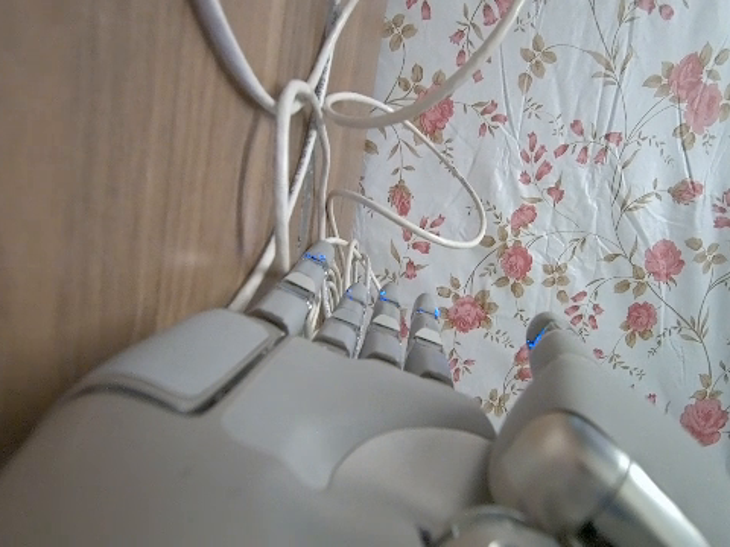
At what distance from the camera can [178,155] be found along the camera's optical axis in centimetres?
10.5

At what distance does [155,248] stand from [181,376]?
5.2 cm

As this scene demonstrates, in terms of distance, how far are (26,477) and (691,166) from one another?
0.69 metres

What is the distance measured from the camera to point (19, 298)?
0.225ft

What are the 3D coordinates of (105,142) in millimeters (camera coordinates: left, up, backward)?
(56, 26, -81)

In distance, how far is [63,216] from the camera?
74 millimetres

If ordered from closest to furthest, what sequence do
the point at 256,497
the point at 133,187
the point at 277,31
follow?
the point at 256,497
the point at 133,187
the point at 277,31

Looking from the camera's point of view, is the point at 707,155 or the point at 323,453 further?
the point at 707,155

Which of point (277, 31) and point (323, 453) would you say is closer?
point (323, 453)

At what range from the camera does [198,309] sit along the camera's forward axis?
0.13 metres

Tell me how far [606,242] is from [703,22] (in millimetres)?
297

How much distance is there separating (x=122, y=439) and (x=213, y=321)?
28 mm

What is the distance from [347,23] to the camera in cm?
26.6

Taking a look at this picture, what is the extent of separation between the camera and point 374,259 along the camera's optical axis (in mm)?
521

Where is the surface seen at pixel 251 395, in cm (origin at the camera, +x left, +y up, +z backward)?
(2.0, -2.1, -6.3)

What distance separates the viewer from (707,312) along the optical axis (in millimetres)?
482

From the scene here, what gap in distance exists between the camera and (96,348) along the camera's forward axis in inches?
3.44
